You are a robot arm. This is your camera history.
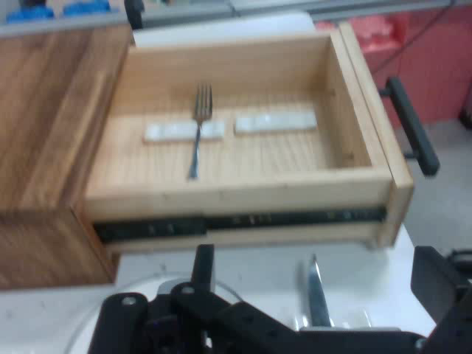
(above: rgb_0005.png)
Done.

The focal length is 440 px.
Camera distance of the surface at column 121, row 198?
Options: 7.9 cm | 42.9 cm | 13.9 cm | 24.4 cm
42.9 cm
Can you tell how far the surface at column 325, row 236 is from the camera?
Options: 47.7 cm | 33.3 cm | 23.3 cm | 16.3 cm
47.7 cm
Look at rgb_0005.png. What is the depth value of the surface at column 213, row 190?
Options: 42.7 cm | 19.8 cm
42.7 cm
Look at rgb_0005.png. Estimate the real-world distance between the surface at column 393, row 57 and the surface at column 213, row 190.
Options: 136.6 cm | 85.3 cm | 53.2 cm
136.6 cm
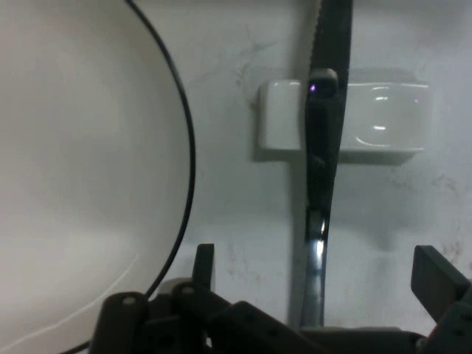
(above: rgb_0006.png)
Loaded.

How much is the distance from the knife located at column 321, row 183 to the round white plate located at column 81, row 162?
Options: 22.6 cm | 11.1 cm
11.1 cm
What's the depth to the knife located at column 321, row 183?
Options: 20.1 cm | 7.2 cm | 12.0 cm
20.1 cm
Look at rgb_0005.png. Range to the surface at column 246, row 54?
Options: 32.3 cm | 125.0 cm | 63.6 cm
63.6 cm
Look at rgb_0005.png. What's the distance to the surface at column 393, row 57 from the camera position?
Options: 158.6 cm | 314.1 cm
158.6 cm
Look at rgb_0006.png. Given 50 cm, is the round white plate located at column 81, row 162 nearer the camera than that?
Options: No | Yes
Yes
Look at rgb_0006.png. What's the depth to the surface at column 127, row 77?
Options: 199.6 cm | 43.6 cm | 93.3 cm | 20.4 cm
20.4 cm
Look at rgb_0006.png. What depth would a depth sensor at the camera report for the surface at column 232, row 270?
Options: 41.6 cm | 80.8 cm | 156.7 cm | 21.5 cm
21.5 cm
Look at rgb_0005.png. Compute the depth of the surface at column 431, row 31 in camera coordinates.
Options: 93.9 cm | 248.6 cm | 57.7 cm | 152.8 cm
152.8 cm
